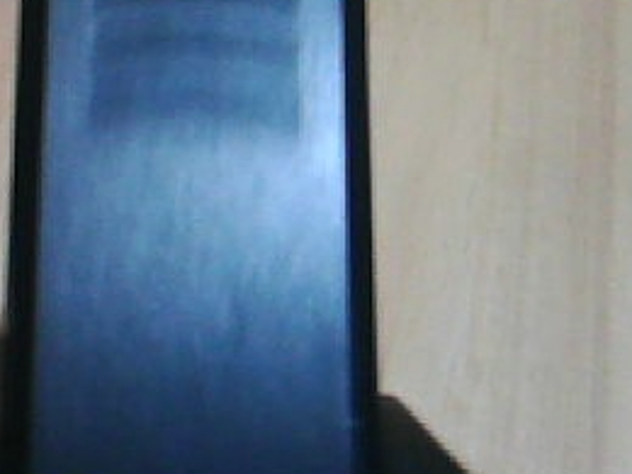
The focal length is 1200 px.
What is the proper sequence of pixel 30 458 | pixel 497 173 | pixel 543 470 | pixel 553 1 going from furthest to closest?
pixel 553 1 > pixel 497 173 > pixel 543 470 > pixel 30 458

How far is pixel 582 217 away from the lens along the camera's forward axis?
0.669ft

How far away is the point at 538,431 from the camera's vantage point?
0.180 metres

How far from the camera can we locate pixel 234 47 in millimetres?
105

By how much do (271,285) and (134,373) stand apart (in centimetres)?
1.3

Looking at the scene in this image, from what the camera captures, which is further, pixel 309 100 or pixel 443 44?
pixel 443 44

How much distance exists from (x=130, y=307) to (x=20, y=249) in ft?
0.035

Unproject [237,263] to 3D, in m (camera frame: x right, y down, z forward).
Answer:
(-0.007, 0.002, 0.100)

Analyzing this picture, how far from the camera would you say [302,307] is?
0.100 meters

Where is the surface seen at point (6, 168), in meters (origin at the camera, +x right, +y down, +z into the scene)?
(-0.049, -0.011, 0.188)

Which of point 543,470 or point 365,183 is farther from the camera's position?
point 543,470

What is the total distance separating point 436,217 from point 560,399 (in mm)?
35

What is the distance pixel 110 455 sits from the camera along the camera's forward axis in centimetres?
9.5

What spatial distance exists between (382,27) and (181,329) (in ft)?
0.433

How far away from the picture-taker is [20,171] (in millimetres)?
102

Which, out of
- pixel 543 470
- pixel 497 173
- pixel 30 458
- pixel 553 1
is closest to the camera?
pixel 30 458

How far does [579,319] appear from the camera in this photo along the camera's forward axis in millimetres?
192

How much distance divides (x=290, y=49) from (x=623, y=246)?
110 mm

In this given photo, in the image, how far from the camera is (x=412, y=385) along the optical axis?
0.180 meters

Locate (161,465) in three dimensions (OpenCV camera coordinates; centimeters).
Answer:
(-1.2, 1.8, 9.6)

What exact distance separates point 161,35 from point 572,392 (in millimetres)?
103

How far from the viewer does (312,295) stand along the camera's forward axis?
100 millimetres
